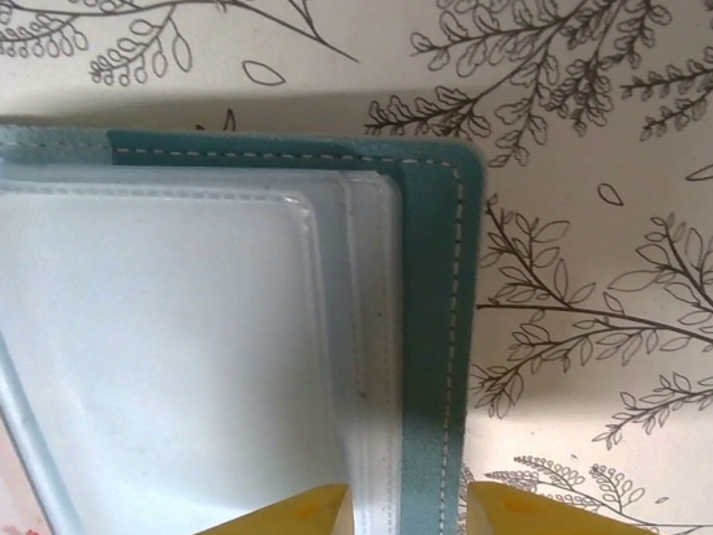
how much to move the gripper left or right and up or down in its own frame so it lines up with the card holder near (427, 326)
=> 3mm right; 32mm up
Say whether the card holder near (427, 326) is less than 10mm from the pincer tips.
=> No
